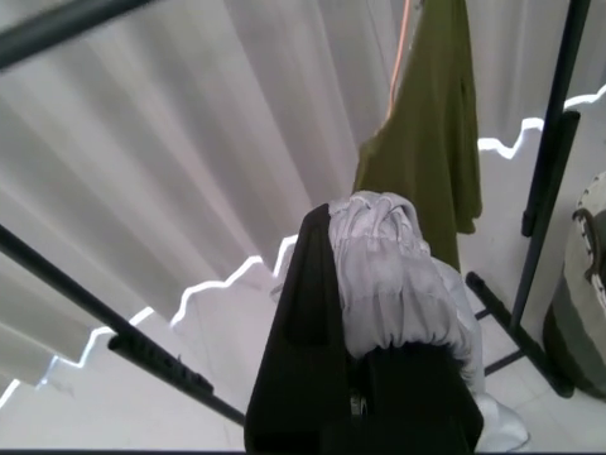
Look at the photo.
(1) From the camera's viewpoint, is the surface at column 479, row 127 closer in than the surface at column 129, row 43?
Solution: no
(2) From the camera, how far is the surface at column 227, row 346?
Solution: approximately 1.35 m
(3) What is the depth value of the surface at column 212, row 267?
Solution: approximately 1.47 m
